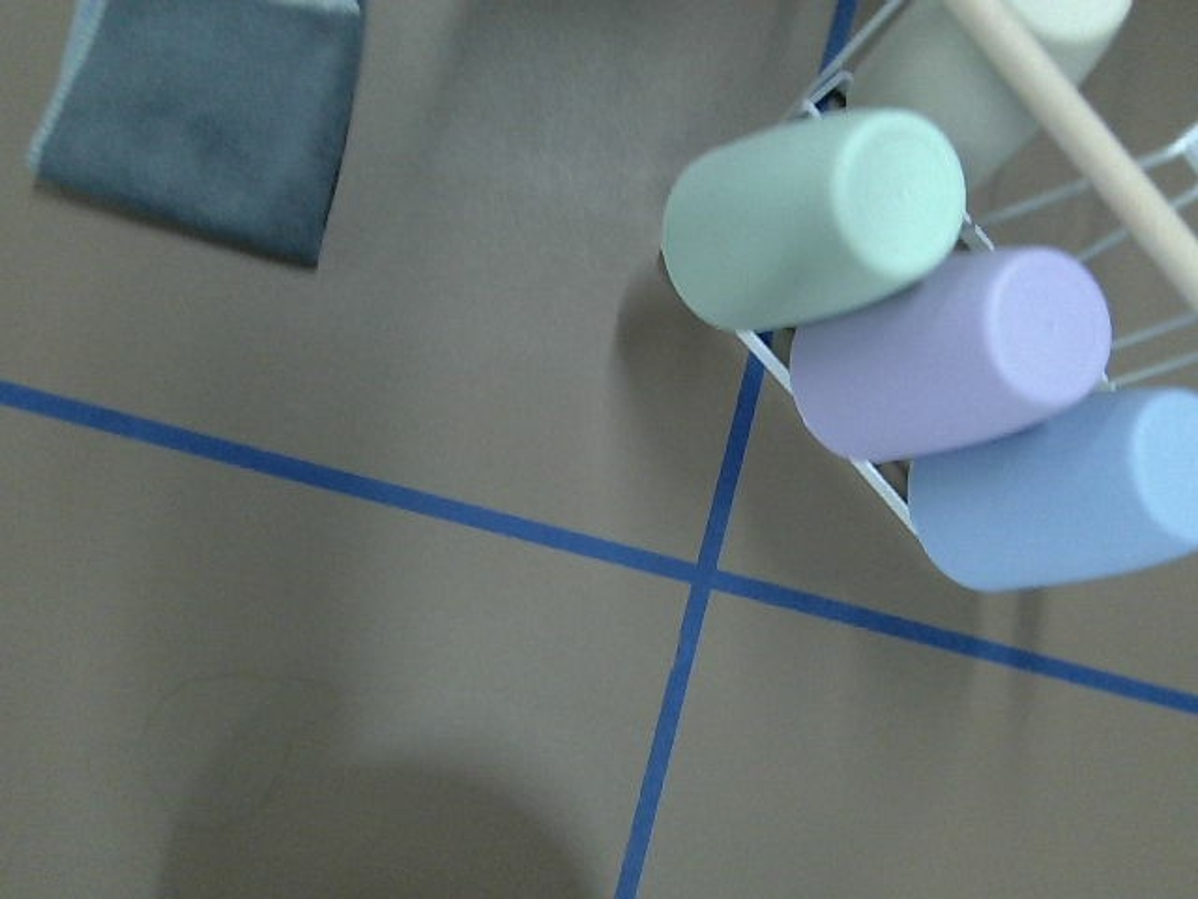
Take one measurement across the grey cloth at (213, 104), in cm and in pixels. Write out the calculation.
True size ~ 12.3 cm
Edge pixels: (62, 67), (344, 136)
Apparent size = sqrt((344 - 62)**2 + (136 - 67)**2) = 290 px
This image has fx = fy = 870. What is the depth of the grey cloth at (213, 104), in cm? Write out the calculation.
Depth = focal length * true size / apparent size = 870 * 12.3 / 290 = 36.9 cm
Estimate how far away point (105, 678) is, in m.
0.376
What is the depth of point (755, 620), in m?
0.427
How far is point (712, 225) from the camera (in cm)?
33.1
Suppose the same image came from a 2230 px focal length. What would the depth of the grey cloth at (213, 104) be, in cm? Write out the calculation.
Depth = focal length * true size / apparent size = 2230 * 12.3 / 290 = 94.6 cm
